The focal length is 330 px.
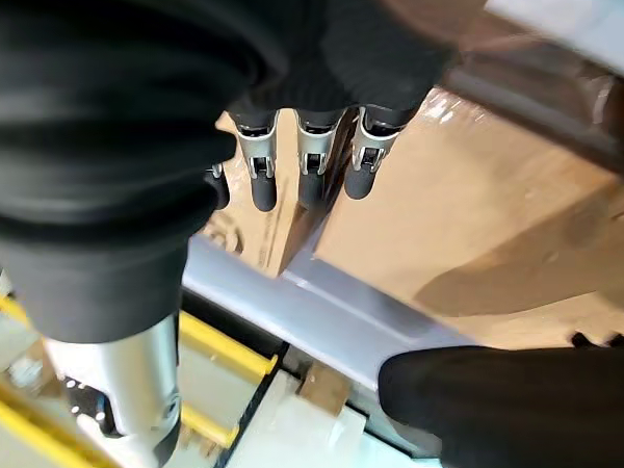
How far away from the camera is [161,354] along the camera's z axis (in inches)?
2.76

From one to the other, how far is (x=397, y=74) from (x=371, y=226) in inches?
10.77

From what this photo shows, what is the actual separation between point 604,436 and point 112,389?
0.787 feet

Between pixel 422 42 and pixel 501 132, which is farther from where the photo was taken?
pixel 501 132

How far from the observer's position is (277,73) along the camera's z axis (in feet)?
0.231

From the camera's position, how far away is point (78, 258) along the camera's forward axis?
0.160 ft

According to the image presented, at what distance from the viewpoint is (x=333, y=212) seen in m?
0.356

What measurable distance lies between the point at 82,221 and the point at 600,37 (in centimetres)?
27.2

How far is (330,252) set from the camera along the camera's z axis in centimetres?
40.4

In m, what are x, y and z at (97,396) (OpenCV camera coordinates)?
(-0.045, 0.034, 0.066)

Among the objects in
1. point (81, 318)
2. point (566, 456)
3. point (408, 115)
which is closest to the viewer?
point (81, 318)

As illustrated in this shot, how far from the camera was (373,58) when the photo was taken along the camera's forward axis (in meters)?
0.075

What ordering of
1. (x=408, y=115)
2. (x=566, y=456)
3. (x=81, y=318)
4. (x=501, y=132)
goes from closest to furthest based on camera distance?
1. (x=81, y=318)
2. (x=408, y=115)
3. (x=566, y=456)
4. (x=501, y=132)

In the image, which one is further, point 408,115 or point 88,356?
point 408,115

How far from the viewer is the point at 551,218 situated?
27.2 cm

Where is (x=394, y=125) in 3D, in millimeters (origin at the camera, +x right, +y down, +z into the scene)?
(26, -35, 109)

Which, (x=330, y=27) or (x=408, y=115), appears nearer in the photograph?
(x=330, y=27)

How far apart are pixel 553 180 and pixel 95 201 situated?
0.288 m

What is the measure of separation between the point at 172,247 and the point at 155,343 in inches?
0.95

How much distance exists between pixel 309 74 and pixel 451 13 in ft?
0.098

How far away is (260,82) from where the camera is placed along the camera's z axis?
71 millimetres

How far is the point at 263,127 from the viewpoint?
12.7 cm

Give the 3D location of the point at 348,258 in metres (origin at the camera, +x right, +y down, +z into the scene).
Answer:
(0.045, 0.030, 0.402)
